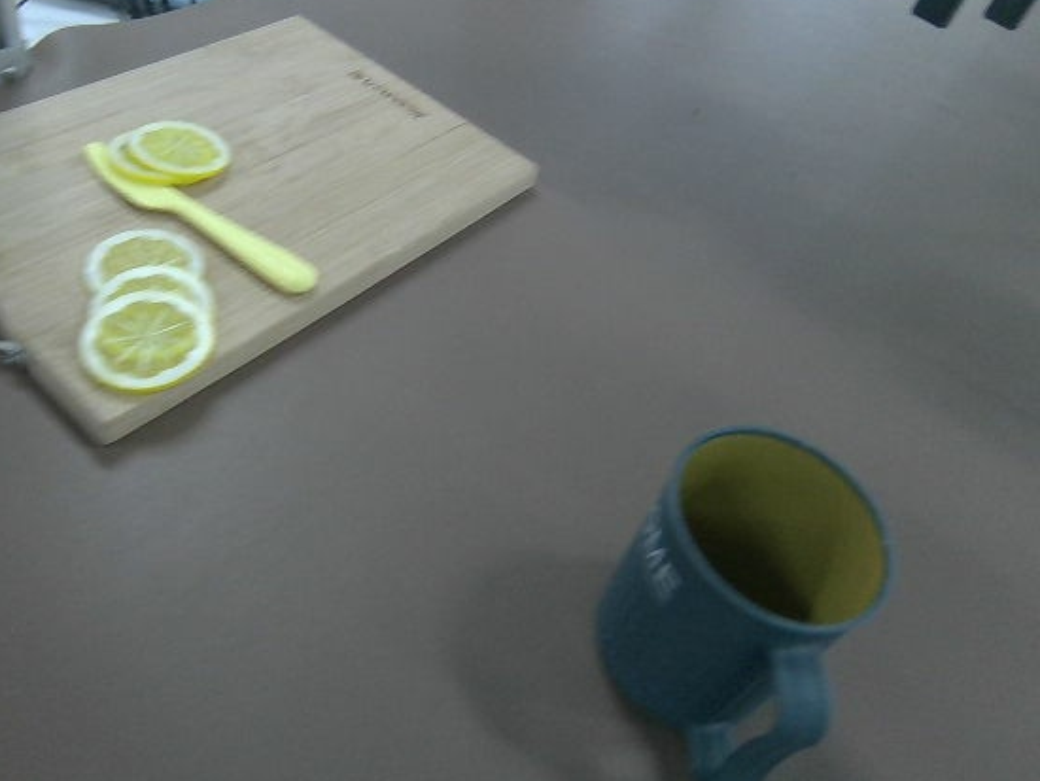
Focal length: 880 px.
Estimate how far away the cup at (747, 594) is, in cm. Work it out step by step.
Actual span ≈ 11.8 cm
Opposite edges: (681, 728), (819, 452)
Span in the image = √((819 - 681)² + (728 - 452)²) = 309 px
Distance = focal length × actual span / span in the image = 880 × 11.8 / 309 = 33.6 cm
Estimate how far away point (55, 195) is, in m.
0.490
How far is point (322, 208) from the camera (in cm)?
53.4
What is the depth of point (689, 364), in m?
0.506
